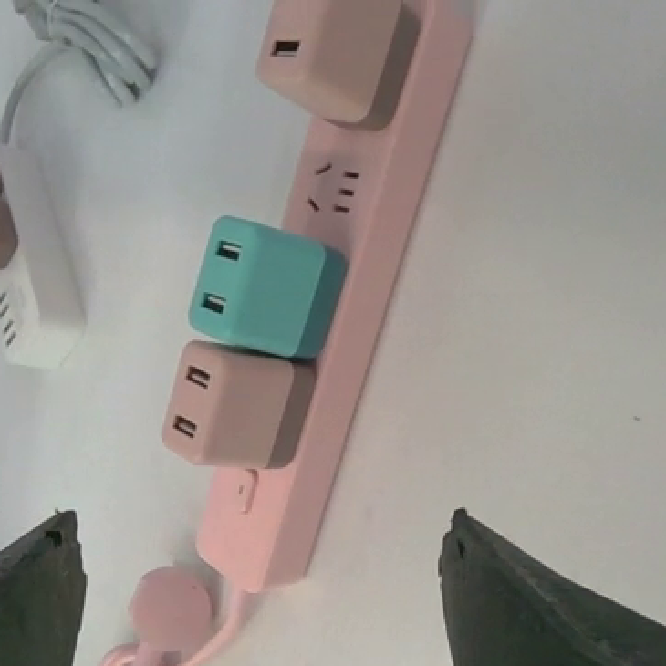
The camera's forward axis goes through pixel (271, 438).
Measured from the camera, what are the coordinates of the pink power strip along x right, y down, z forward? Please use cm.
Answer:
(-0.2, 2.6, 30.9)
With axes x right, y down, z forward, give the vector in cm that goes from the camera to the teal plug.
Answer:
(0.0, -5.5, 26.2)
